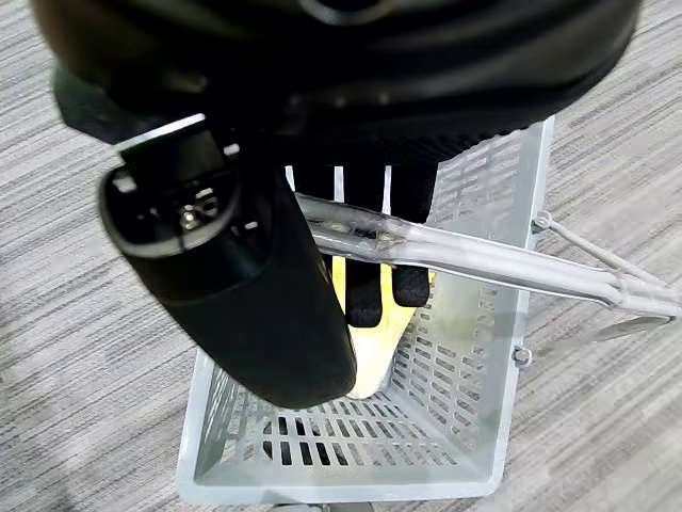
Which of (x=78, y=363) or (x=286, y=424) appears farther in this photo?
(x=78, y=363)

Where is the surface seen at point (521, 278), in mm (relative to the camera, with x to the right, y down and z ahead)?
(64, 5, 115)

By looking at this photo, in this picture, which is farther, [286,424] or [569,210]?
[569,210]

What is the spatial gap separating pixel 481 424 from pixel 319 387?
0.807ft

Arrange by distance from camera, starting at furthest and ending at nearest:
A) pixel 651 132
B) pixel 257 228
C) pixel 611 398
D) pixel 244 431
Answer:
pixel 651 132 → pixel 611 398 → pixel 244 431 → pixel 257 228

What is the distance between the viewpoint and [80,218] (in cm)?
68.2

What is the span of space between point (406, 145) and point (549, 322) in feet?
2.29

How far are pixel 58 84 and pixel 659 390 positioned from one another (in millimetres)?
878

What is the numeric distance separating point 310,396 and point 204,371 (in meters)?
0.16

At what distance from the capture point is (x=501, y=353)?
0.889 ft

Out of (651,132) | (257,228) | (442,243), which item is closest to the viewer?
(257,228)

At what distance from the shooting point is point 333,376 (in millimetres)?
97

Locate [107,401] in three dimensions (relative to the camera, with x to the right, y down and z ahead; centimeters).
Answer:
(-42.0, 24.4, 57.9)

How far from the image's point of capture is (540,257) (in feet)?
0.38

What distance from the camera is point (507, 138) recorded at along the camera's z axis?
269mm

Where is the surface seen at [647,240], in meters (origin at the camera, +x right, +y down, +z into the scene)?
(0.643, -0.053, 0.672)

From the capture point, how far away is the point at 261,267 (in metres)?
0.06

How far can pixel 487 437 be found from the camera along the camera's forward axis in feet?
0.89

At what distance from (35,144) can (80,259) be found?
12.79 inches

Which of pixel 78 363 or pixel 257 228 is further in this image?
pixel 78 363

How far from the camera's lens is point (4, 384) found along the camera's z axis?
58.4cm

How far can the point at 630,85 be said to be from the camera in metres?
0.79

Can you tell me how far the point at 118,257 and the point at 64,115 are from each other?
28.75 inches
